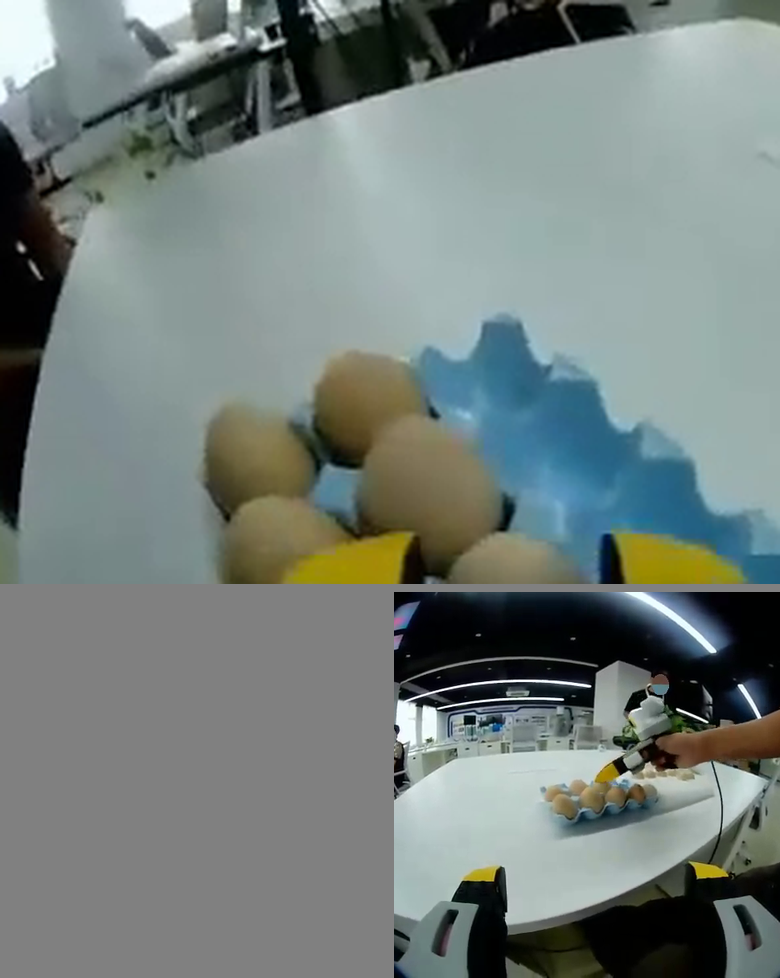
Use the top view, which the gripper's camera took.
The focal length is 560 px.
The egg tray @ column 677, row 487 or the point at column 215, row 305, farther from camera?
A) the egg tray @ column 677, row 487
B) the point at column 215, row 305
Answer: B
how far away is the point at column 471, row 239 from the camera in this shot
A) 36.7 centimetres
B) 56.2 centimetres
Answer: A
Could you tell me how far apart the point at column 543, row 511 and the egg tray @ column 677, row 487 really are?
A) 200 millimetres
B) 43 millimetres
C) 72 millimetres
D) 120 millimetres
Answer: B
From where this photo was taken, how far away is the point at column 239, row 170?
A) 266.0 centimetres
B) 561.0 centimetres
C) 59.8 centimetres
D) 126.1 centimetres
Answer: C
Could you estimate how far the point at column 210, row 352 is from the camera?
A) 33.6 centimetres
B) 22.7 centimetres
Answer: A
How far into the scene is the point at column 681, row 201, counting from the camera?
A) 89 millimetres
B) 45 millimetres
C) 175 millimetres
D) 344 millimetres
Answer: D
